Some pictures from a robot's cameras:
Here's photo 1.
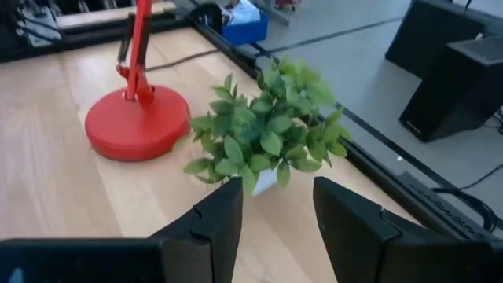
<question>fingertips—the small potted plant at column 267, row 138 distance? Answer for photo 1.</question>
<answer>4.0 inches from the fingertips.</answer>
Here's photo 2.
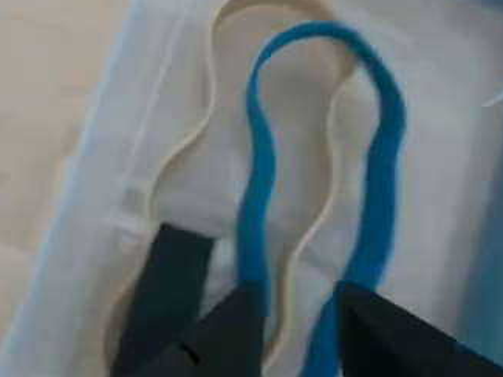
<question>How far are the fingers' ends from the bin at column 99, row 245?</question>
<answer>I'd put it at 3.2 inches.</answer>
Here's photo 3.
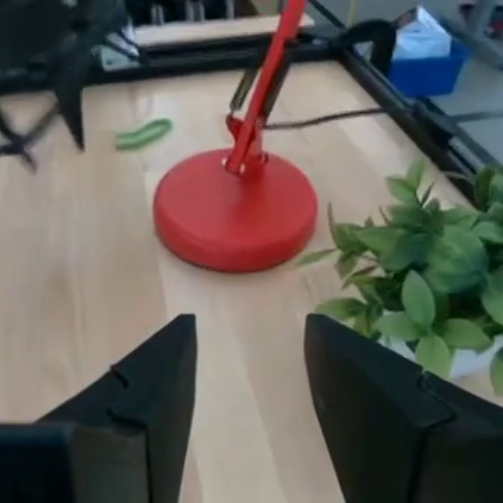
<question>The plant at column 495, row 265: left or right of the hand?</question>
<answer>Right, as far as I can tell.</answer>
